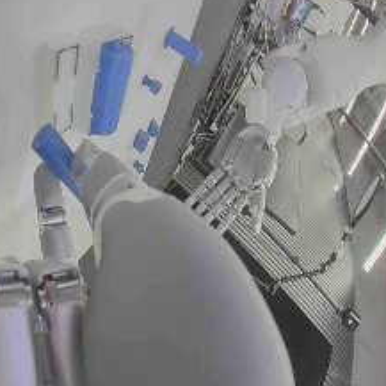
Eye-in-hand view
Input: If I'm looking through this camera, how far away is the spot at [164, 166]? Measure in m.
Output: I'd say 0.716m.
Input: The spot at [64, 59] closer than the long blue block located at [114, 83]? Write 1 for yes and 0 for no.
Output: 1
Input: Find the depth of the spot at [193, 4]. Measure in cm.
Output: 29.5cm or so.
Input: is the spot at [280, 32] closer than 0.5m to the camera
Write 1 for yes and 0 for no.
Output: 0
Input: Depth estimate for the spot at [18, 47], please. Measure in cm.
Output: Roughly 10.1cm.
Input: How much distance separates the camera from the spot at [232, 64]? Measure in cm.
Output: 76.2cm or so.
